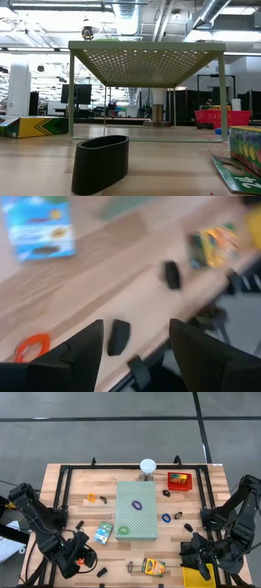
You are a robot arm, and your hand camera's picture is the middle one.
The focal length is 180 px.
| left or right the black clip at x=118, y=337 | Left |
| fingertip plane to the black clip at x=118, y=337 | 14cm |
